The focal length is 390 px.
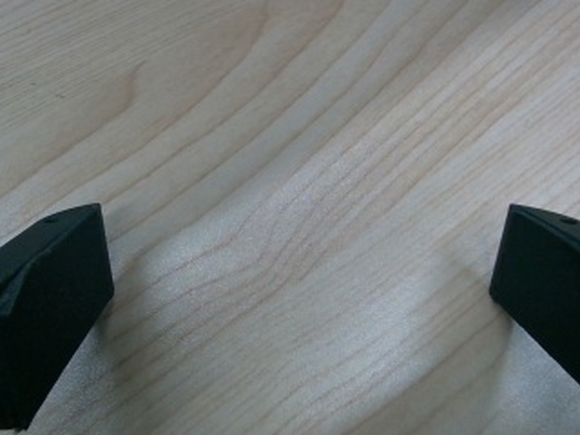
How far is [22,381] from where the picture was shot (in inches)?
2.49

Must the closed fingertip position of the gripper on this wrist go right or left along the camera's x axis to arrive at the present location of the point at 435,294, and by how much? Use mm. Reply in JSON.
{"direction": "right", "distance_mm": 46}

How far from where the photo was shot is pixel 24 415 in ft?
0.210

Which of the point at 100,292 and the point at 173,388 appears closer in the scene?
the point at 100,292

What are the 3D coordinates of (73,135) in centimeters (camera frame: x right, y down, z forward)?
(-8.8, -3.4, 15.5)

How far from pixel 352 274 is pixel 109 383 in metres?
0.086

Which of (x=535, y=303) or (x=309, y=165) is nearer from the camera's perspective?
(x=535, y=303)

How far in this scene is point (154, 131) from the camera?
158mm

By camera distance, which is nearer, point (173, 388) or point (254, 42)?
point (173, 388)

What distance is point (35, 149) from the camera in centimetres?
15.2

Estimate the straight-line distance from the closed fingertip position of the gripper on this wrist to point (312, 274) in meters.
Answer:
0.027

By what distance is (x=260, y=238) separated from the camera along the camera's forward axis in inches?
5.58

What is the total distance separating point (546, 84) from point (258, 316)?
16.1cm

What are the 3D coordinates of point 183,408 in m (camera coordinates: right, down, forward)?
(-0.032, 0.058, 0.118)

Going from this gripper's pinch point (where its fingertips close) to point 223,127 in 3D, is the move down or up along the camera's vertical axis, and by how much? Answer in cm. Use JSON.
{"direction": "up", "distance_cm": 4.4}

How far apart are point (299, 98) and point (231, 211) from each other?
0.060 meters

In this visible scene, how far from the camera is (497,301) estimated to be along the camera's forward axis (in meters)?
0.131

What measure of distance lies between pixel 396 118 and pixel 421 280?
0.227ft

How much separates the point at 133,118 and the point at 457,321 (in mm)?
145

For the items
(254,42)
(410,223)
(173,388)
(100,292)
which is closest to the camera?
(100,292)

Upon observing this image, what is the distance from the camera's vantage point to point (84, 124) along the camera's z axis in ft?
0.518

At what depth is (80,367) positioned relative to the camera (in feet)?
0.395

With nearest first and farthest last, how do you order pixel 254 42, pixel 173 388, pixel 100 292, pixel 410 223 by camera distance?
1. pixel 100 292
2. pixel 173 388
3. pixel 410 223
4. pixel 254 42

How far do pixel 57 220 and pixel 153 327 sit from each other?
5.7 centimetres

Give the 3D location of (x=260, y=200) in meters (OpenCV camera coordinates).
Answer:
(-0.011, -0.006, 0.148)

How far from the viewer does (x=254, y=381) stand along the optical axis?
12.2 cm

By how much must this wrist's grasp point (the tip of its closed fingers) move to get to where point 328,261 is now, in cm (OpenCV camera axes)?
(1.0, 0.8, 2.6)
